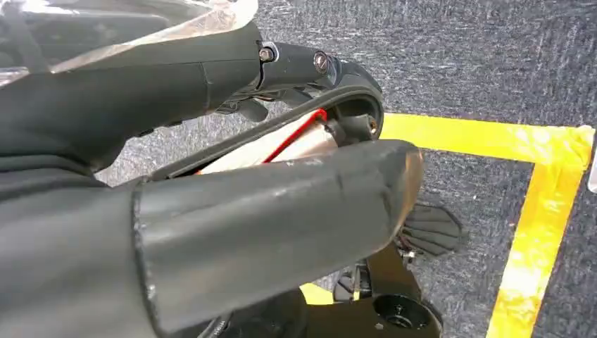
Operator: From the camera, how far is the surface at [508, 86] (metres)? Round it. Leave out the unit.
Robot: 0.51
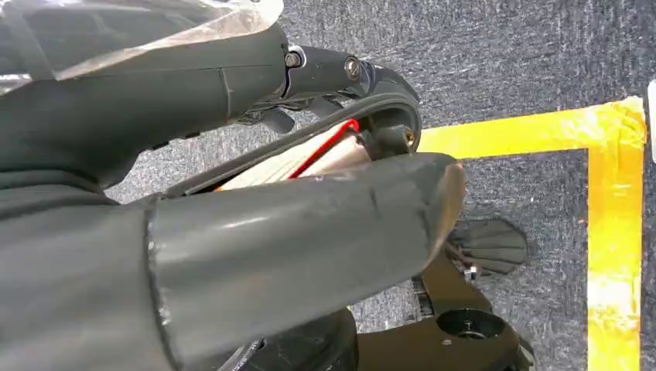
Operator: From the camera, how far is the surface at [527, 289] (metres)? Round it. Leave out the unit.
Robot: 0.56
